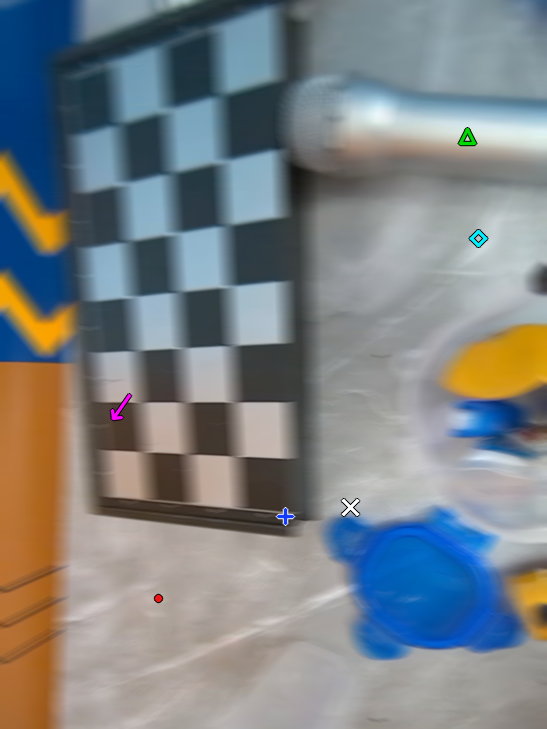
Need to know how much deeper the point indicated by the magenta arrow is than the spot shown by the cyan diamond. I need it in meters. It's 0.062 m deeper.
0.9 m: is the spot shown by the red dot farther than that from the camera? no
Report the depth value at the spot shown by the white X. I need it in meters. 0.294 m from the camera.
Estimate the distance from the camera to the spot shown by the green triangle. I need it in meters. That's 0.243 m.
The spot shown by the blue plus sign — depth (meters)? I'd say 0.274 m.
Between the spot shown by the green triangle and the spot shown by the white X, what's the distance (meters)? Straight line: 0.221 m.
